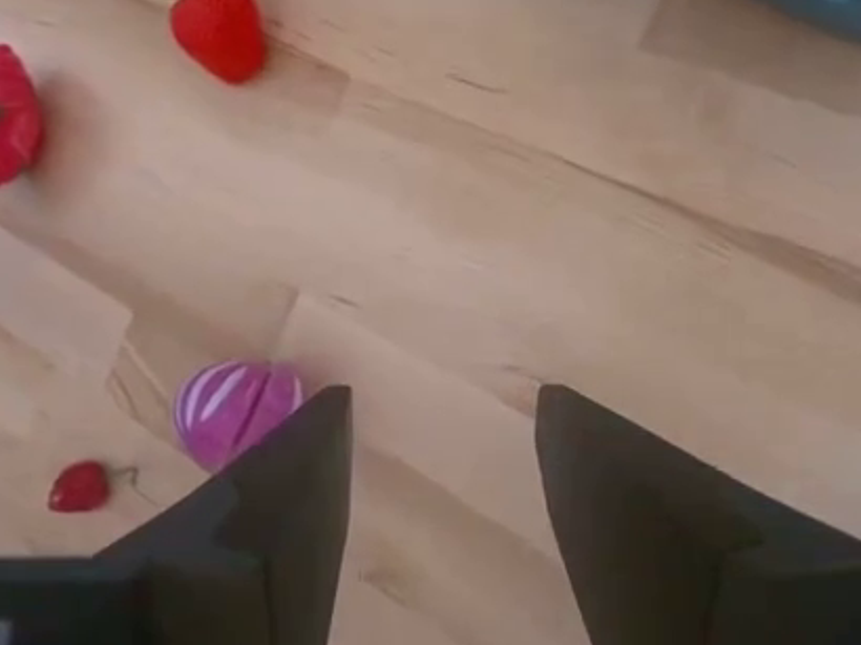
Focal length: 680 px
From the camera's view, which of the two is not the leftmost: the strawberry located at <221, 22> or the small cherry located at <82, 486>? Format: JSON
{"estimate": "the strawberry"}
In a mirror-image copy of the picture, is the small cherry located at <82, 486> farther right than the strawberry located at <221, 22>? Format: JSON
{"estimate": "yes"}
